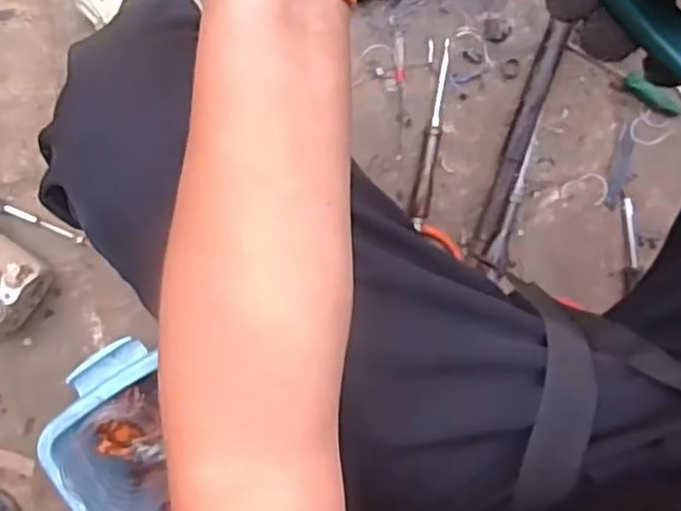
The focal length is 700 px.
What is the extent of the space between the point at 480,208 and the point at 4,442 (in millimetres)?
662

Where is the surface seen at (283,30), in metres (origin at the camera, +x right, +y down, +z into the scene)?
(-0.020, -0.080, 0.244)

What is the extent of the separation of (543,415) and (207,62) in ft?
0.953

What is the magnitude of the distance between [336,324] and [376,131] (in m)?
0.516

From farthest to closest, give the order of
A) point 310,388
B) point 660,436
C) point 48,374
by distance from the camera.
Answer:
point 48,374 → point 660,436 → point 310,388

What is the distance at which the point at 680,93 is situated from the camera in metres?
0.763

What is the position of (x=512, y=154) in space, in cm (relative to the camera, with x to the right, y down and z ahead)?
(18.8, -11.3, 77.2)

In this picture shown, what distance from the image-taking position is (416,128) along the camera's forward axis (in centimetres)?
77.9

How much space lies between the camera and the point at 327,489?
12.39 inches

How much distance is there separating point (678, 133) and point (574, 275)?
19.0cm

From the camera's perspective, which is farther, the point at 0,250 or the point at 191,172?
the point at 0,250

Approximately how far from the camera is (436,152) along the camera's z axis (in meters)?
0.782

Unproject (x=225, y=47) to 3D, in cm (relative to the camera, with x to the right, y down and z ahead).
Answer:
(-4.1, -7.5, 24.5)

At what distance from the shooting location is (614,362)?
46.2 centimetres

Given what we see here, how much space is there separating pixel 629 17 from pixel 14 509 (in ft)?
3.006

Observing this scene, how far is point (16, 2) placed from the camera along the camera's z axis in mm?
755

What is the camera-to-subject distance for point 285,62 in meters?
0.249

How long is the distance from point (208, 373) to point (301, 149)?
10.0cm

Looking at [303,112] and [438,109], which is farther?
[438,109]

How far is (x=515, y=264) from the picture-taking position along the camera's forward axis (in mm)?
811

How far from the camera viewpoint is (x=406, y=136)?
78.5cm

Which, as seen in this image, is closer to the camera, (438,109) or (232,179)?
(232,179)

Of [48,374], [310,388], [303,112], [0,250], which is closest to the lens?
[303,112]
